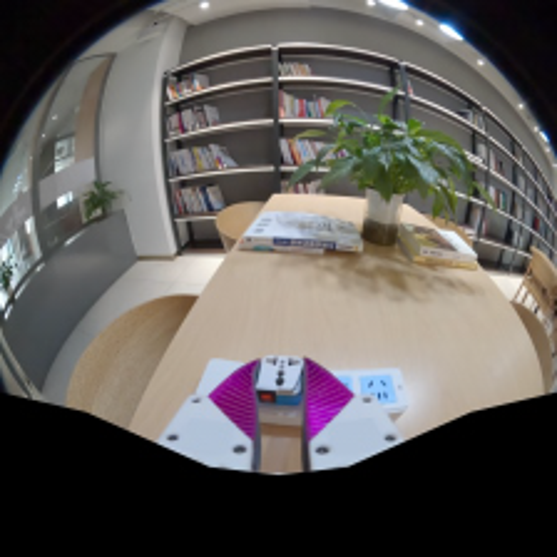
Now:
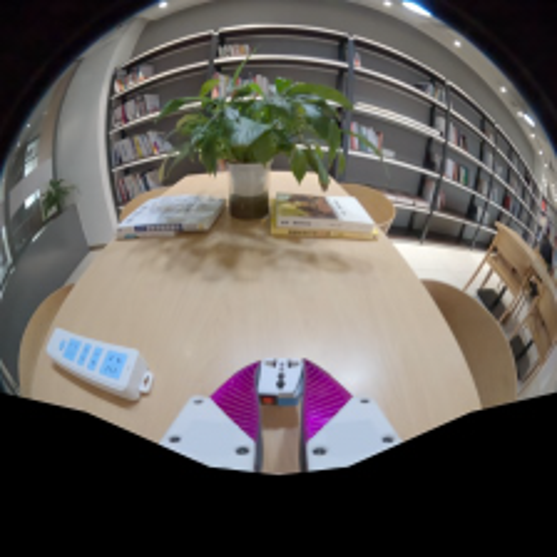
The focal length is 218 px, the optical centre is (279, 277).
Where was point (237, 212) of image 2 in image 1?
[371, 237]
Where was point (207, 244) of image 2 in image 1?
[367, 266]
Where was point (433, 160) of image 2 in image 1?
[478, 187]
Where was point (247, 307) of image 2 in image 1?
[436, 322]
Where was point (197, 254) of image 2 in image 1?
[365, 275]
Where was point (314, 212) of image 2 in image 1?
[440, 244]
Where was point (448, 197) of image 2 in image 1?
[491, 223]
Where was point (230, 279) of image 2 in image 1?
[409, 301]
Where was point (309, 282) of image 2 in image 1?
[459, 302]
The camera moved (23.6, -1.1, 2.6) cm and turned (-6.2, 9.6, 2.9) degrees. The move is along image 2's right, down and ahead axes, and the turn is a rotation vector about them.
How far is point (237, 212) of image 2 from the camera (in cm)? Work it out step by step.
Match in image 1: (371, 237)
Lens distortion: too large to triangulate
Depth by eye ≈ 47.7 cm
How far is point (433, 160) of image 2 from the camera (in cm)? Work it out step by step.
Match in image 1: (478, 187)
Lens distortion: too large to triangulate
Depth by eye ≈ 153.9 cm
